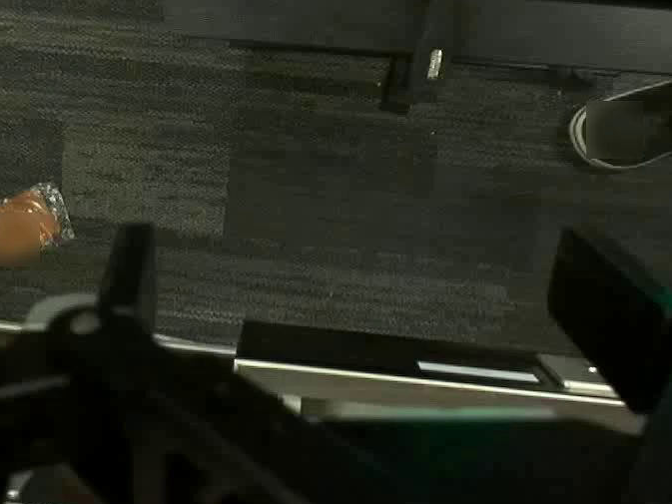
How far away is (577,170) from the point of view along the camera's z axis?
1434 mm

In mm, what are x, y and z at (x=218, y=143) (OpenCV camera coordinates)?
(-227, -210, 1388)

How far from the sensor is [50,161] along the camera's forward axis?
4.496 feet

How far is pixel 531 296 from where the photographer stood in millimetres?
1466

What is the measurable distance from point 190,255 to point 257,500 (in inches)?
53.90

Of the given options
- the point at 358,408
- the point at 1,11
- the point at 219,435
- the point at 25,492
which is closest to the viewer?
the point at 219,435

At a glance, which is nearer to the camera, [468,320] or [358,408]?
[358,408]

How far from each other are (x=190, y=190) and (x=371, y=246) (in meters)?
0.368

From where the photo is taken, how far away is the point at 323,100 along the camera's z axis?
4.552 ft

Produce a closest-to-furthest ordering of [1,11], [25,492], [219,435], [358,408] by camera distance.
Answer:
[219,435]
[358,408]
[25,492]
[1,11]

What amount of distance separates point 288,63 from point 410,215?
37.1cm

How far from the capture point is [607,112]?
139.1 cm

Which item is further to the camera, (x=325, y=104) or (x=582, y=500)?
(x=325, y=104)

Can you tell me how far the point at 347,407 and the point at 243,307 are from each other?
3.245ft

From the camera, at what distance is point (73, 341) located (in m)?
0.105

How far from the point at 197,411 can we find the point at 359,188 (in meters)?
1.342

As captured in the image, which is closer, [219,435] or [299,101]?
[219,435]

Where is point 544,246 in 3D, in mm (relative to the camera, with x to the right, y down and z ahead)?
(385, -13, 1454)

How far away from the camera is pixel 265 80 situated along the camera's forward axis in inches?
54.10

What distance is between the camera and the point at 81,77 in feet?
4.424

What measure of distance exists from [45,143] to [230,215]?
0.391 metres

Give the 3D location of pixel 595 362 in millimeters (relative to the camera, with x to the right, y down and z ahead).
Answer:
(50, 22, 155)

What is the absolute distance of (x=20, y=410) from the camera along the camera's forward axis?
0.106m
